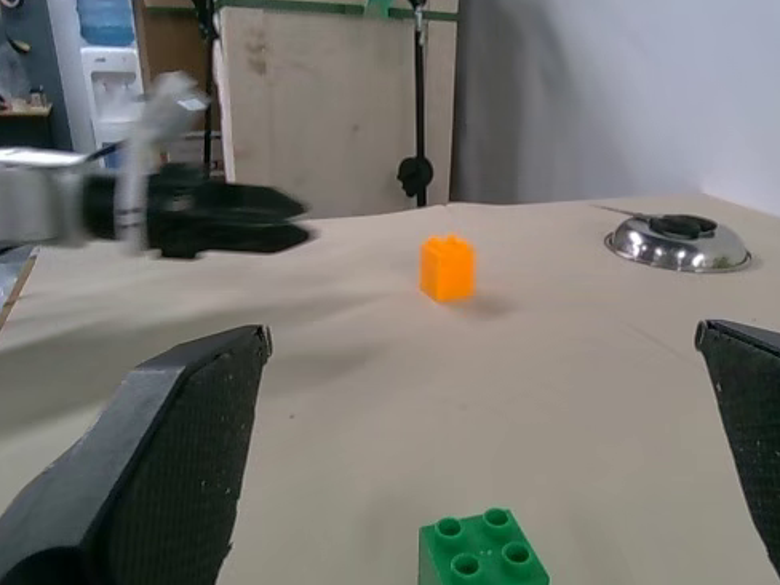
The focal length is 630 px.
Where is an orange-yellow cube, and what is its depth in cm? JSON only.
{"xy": [446, 256], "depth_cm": 48.5}
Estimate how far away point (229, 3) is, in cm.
114.9
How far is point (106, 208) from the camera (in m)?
0.388
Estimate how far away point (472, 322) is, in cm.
46.9
